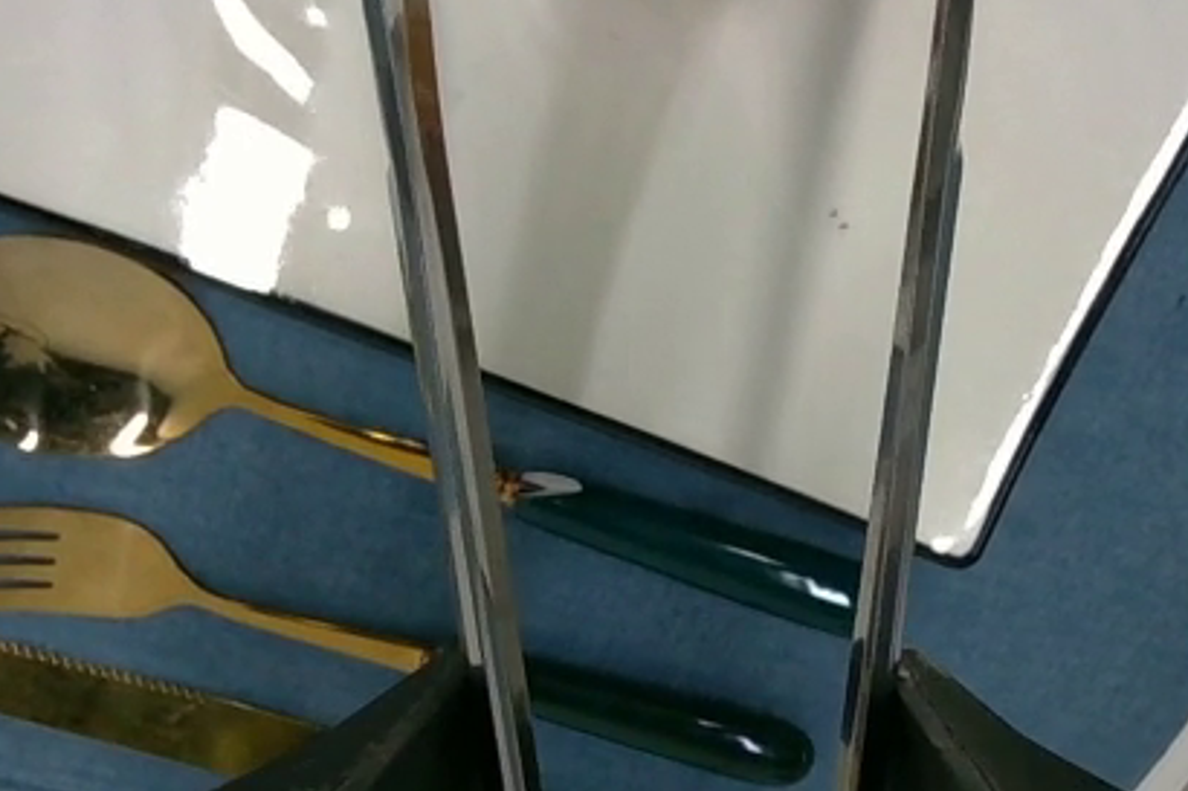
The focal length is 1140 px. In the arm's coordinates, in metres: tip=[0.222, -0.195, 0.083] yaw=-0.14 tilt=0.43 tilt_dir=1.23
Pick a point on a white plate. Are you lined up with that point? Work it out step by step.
White plate: pixel (94, 24)
Where the gripper would land: (659, 462)
Offset right in the image ≈ -0.082 m
Offset up in the image ≈ 0.077 m
Image right, in the arm's axes = (cos(yaw), sin(yaw)) = (cos(-0.14), sin(-0.14)) = (0.990, -0.140)
Image up, in the arm's axes = (-sin(yaw), cos(yaw)) = (0.140, 0.990)
Move = offset right × image right + offset up × image up = -0.082 × (0.990, -0.140) + 0.077 × (0.140, 0.990) = (-0.070, 0.088) m
Target = tip + move = (0.222, -0.195) + (-0.070, 0.088) = (0.152, -0.107) m
Length of the move = √((-0.070)² + 0.088²) = 0.112 m
Lined up (within 0.02 m)? 0.112 ≥ 0.02, so no
